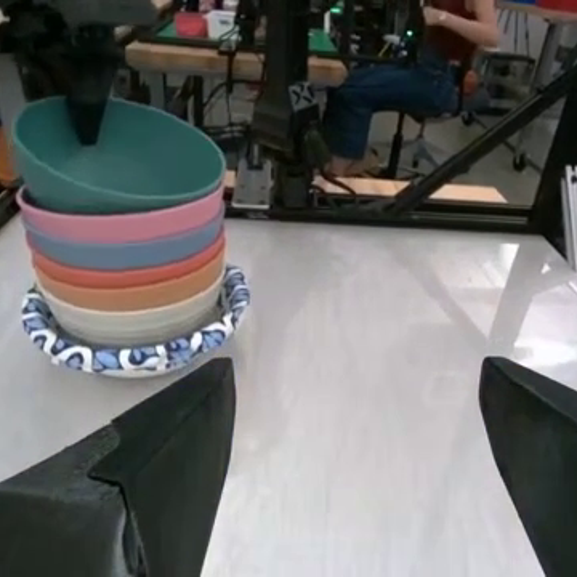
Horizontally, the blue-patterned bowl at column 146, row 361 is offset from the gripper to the left.
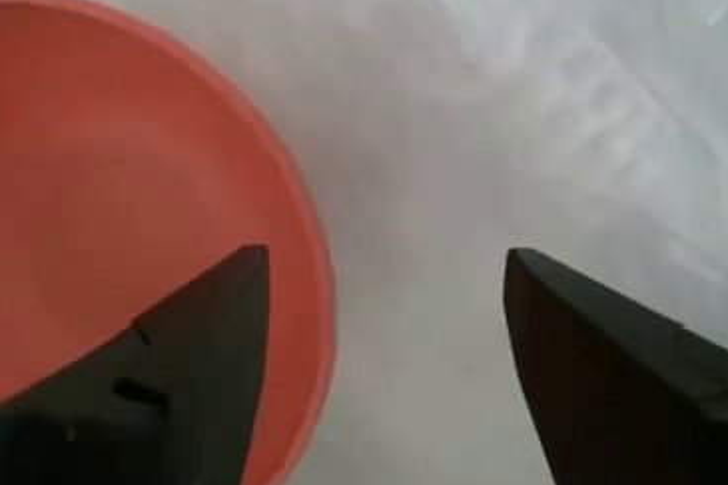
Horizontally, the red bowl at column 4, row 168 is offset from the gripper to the left.
